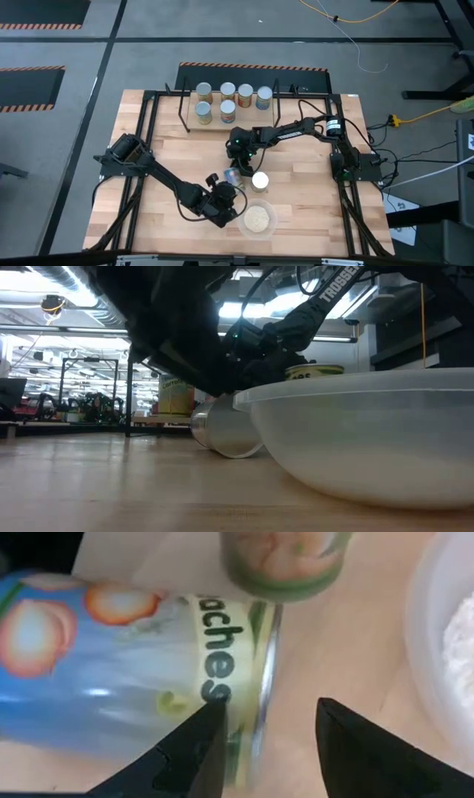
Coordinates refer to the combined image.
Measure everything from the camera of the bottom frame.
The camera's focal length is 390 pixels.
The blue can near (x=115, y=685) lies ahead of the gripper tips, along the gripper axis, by 5 millimetres.
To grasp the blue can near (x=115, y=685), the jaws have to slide left.
